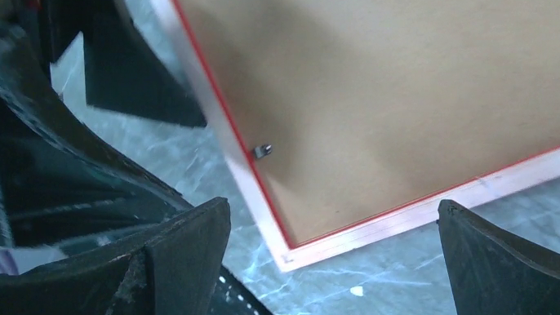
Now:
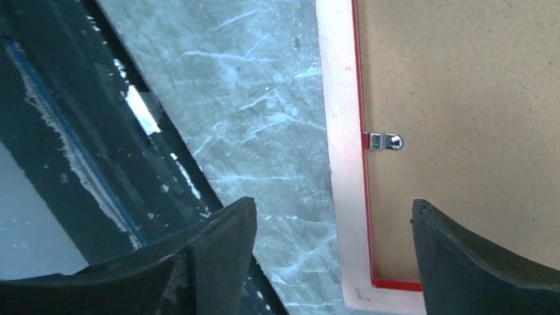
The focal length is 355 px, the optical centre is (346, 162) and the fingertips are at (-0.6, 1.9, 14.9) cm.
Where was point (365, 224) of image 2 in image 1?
[269, 207]
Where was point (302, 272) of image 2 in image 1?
[259, 267]
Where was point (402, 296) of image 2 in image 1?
[314, 247]
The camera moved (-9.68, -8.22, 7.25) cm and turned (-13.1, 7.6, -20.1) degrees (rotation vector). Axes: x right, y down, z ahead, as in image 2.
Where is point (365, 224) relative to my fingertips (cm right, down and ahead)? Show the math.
Same point in image 1: (269, 207)
Lens distortion: small
Corrected for the turn = (269, 207) rotated by (13.1, -7.6, 20.1) degrees = (221, 88)
Shift in x = 221 - 365 = -144 px
Pixels from centre = 221 - 346 = -125 px
Depth = (focal length * move right - pixels from centre * move ahead) / shift = (355 * (-9.68) - (-125) * 7.25) / (-144) = (-3436.4 - (-906.25)) / (-144) = -2530.15 / (-144) = 17.6 cm
Right of the camera = (x - centre x) * depth / focal length = (365 - 346) * 17.6 / 355 = 0.9 cm
Down from the camera = (y - centre y) * depth / focal length = (224 - 162) * 17.6 / 355 = 3.1 cm
From the fingertips = (right, down, depth) - fingertips = (0.9, 3.1, 17.6) - (-0.6, 1.9, 14.9) = (1.5, 1.2, 2.7) cm
If I closed now, would that point be between the fingertips? no
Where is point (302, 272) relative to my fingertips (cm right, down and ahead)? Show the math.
Same point in image 1: (259, 267)
Lens distortion: small
Corrected for the turn = (259, 267) rotated by (13.1, -7.6, 20.1) degrees = (194, 143)
Shift in y = 143 - 272 = -129 px
Pixels from centre = 143 - 162 = -19 px
Depth = (focal length * move down - pixels from centre * move ahead) / shift = (355 * (-8.22) - (-19) * 7.25) / (-129) = (-2918.1 - (-137.75)) / (-129) = -2780.35 / (-129) = 21.6 cm
Right of the camera = (x - centre x) * depth / focal length = (302 - 346) * 21.6 / 355 = -2.7 cm
Down from the camera = (y - centre y) * depth / focal length = (272 - 162) * 21.6 / 355 = 6.7 cm
From the fingertips = (right, down, depth) - fingertips = (-2.7, 6.7, 21.6) - (-0.6, 1.9, 14.9) = (-2.1, 4.8, 6.7) cm
If I closed now, would that point be between the fingertips? no
